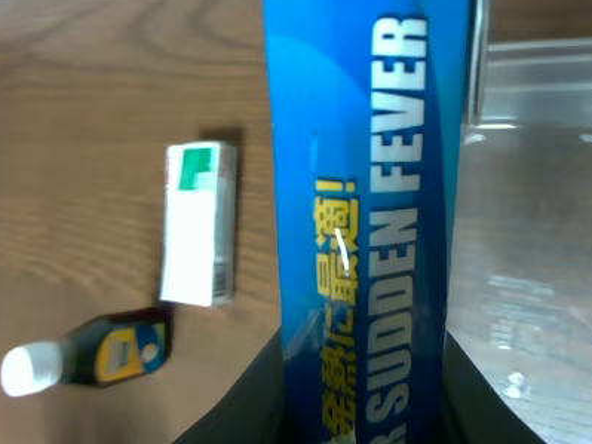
If I nudge the blue packet near (346, 138) away from the small dark bottle near (116, 348), which way does it travel in the photo, right or left?
right
Suppose a lens blur is added that grows stronger with distance from the camera. Which of the small dark bottle near (116, 348) or the blue packet near (346, 138) would be less blurred?
the blue packet
Which answer, right or left, is the true side of the gripper where the small dark bottle near (116, 348) sits in the camera view?
left
If the camera were level and pointing due north, would the container near (567, 297) be toward the east or west?
east
